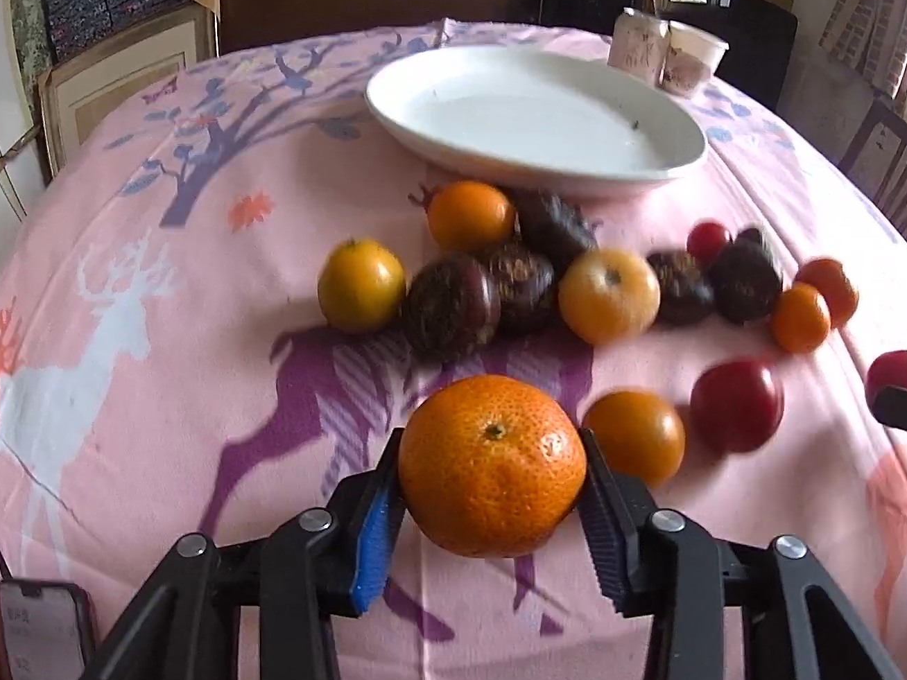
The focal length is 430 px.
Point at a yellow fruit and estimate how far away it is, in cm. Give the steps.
Pixel: (363, 281)
Endpoints: (361, 240), (361, 333)
Size in pixels = 333 − 240 = 93 px
True size ≈ 3.7 cm
Depth = focal length × true size ÷ size in pixels = 430 × 3.7 ÷ 93 = 17.1 cm
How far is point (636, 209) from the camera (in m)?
0.25
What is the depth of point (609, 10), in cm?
89.0
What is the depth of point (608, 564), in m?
0.07
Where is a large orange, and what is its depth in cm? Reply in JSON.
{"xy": [489, 452], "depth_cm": 8.8}
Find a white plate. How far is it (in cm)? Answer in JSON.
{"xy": [521, 118], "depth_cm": 30.8}
